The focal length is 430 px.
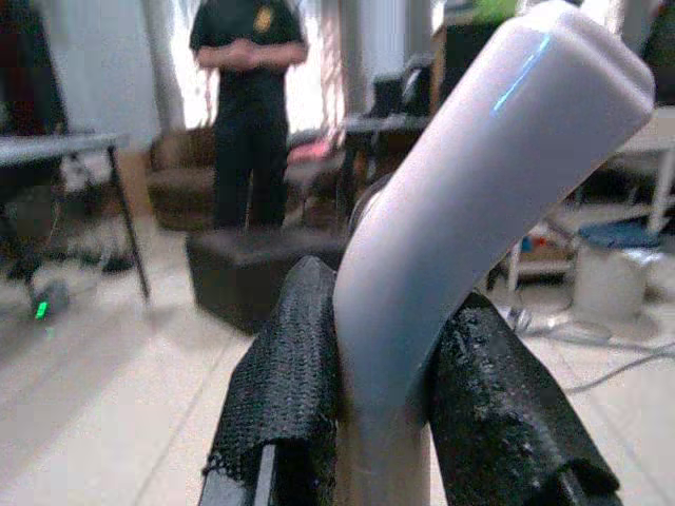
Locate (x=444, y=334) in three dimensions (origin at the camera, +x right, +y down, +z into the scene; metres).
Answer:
(0.017, 0.014, 0.069)

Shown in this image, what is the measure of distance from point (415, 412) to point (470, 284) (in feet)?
0.081

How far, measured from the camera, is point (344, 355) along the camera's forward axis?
2.99 inches

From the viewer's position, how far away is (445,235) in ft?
0.219

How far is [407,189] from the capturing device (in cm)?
7.1

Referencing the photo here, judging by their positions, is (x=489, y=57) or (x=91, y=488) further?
(x=91, y=488)

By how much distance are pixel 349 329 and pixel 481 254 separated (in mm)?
26

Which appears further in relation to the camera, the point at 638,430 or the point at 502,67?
the point at 638,430

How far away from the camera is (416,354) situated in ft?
0.227

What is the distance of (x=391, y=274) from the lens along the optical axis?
70mm

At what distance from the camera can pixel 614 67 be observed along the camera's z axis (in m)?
0.062

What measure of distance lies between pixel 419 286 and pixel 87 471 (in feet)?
3.616

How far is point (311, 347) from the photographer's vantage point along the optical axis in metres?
0.070

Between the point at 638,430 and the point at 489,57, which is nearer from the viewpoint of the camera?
the point at 489,57

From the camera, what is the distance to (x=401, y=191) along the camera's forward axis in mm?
72

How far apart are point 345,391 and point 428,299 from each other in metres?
0.025

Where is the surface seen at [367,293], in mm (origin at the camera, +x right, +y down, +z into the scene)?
(5, 8, 72)

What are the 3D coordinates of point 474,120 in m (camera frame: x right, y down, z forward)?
(0.021, -0.020, 0.065)

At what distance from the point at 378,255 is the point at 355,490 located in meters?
0.049

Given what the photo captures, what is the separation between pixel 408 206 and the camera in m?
0.070
